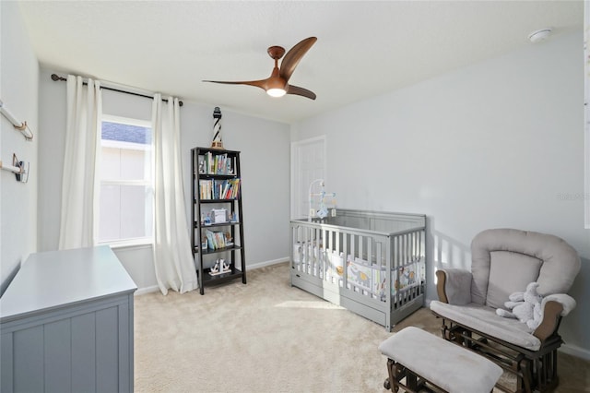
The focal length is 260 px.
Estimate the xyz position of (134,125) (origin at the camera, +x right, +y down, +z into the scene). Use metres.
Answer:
(-1.95, -0.86, 3.17)

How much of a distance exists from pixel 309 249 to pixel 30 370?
2.51 meters

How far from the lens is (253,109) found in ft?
12.7

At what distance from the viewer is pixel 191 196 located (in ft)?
11.5

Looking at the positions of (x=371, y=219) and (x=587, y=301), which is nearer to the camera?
(x=587, y=301)

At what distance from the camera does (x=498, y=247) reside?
6.94 feet

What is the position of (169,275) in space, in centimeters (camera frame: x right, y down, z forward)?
(-154, 97, 321)

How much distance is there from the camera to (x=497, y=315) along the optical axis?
1.87 meters

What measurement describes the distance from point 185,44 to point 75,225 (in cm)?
211

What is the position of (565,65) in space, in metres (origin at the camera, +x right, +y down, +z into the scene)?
(2.09, -1.01, 2.02)

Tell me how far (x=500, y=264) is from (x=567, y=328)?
0.67 meters

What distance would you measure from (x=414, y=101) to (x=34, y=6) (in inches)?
130

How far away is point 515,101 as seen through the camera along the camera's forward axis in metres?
2.26

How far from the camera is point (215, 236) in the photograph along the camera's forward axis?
137 inches

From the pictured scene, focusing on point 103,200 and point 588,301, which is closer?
point 588,301

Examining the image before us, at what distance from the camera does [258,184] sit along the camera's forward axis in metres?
4.24

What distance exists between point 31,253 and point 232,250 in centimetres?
206

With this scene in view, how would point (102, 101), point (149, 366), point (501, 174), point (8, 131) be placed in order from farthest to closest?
point (102, 101), point (501, 174), point (149, 366), point (8, 131)

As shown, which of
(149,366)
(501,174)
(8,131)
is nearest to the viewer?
(8,131)

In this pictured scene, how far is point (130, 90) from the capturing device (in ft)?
10.1

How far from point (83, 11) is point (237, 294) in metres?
2.87

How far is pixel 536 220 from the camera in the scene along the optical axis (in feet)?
7.06

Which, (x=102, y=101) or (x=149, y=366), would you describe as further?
(x=102, y=101)
